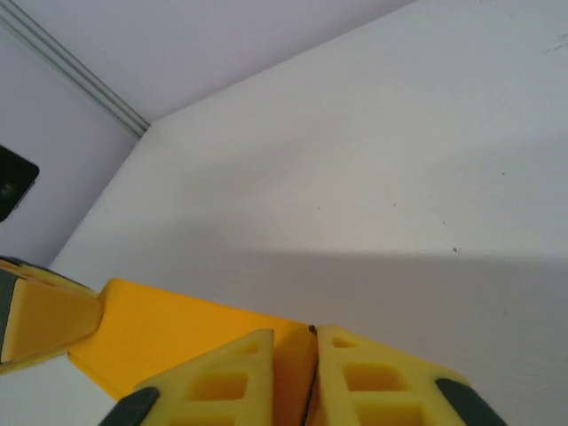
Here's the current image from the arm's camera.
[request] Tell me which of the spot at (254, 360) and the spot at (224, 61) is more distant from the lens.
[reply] spot at (224, 61)
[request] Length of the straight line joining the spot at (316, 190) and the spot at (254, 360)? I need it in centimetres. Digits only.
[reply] 23.4
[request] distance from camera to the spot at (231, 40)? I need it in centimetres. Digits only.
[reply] 51.0
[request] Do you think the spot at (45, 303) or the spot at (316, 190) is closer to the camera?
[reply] spot at (45, 303)
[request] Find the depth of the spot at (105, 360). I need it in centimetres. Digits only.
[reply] 14.3
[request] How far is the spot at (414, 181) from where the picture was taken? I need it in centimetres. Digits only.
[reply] 24.2
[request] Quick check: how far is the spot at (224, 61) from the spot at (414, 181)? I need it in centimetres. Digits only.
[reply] 42.2
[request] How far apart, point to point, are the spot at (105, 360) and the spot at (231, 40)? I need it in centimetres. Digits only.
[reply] 48.5
